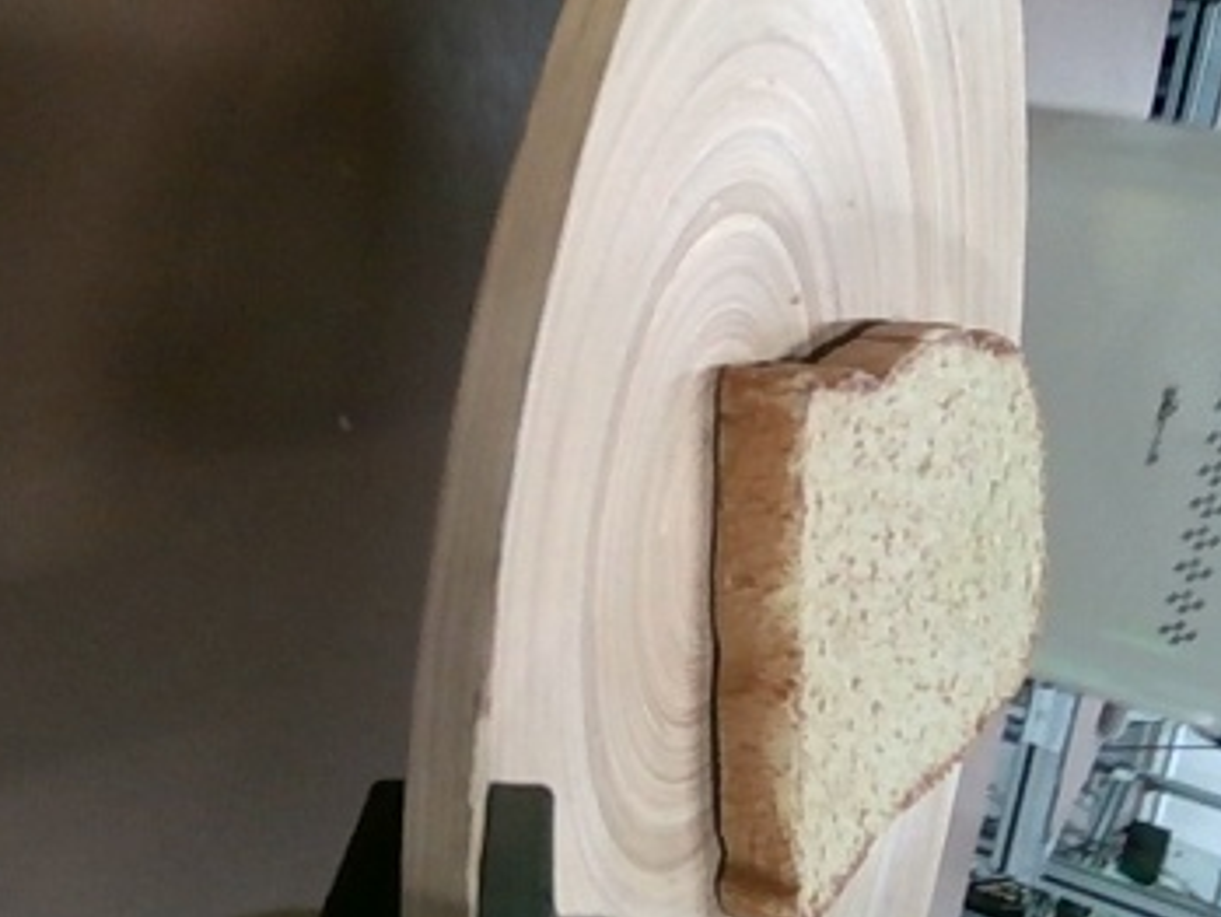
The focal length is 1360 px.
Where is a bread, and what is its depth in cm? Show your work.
Pixel: (883, 554)
Endpoints: (879, 327), (879, 831)
Apparent span = 831 - 327 = 504 px
Physical span: about 10.3 cm
Depth = focal length * physical span / apparent span = 1360 * 10.3 / 504 = 27.8 cm
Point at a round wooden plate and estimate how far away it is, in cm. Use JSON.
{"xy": [774, 152], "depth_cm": 24.1}
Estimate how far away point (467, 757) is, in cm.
12.6
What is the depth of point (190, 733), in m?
0.246
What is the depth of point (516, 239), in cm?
13.9
